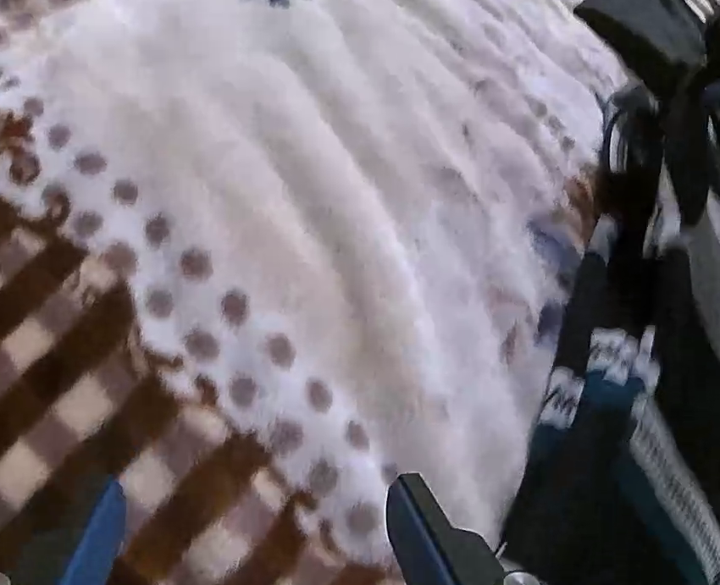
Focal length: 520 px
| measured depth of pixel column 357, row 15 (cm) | 25.7 |
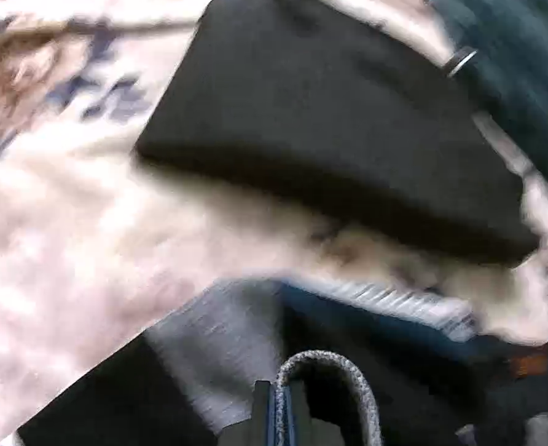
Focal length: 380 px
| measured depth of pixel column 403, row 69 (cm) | 27.8 |
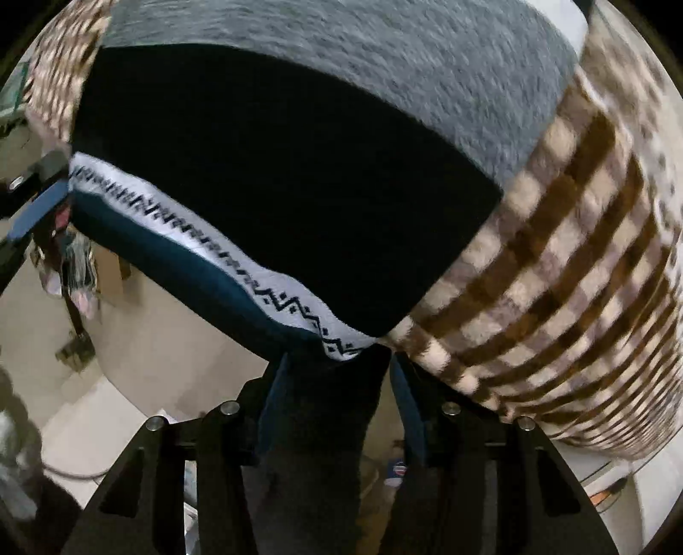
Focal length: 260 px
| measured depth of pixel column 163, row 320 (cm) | 117.9 |
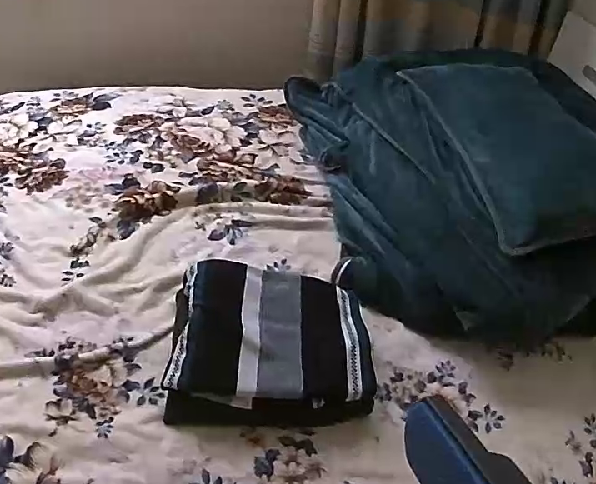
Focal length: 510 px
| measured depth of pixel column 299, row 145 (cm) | 124.9 |
